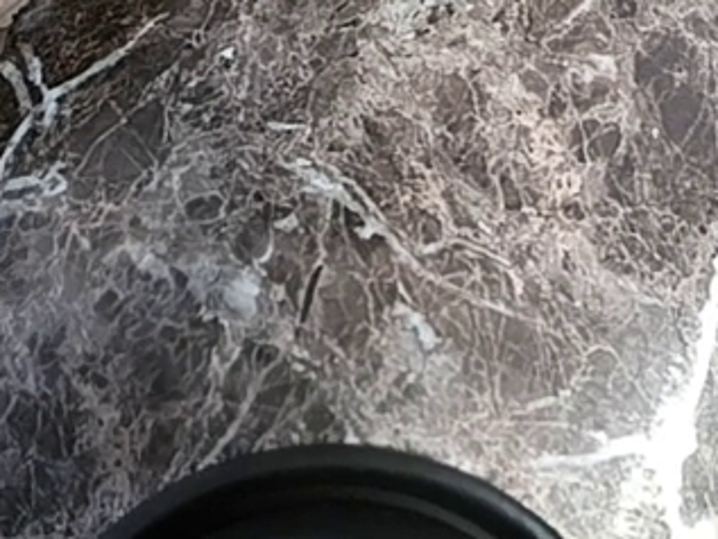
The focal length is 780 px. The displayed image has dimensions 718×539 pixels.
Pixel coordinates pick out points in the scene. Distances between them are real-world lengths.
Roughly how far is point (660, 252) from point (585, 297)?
30mm

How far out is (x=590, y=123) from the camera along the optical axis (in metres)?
0.24

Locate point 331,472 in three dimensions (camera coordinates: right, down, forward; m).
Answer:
(-0.003, 0.024, 0.091)

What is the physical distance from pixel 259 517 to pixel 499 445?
0.13 meters

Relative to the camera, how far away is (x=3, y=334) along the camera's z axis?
0.21 metres

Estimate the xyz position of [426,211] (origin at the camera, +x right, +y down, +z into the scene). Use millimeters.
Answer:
(20, -17, 225)

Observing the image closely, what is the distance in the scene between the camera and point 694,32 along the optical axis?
0.814ft

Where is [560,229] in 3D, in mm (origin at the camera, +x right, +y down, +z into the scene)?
(60, -12, 226)

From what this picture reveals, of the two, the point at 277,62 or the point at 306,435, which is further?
the point at 277,62

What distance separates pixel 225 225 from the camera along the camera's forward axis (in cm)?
22.1

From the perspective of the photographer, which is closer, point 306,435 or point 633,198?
point 306,435

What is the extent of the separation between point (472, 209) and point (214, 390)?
0.09 m

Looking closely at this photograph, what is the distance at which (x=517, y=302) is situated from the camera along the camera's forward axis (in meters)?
0.22

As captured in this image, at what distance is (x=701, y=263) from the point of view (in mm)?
226

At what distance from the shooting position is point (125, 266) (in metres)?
0.22

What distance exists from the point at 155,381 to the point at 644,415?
0.14 m

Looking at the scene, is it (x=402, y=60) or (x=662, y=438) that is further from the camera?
(x=402, y=60)

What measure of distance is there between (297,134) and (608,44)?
10.8cm

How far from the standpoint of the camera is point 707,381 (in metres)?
0.22

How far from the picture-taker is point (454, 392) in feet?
0.70

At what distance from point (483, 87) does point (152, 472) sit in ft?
0.50
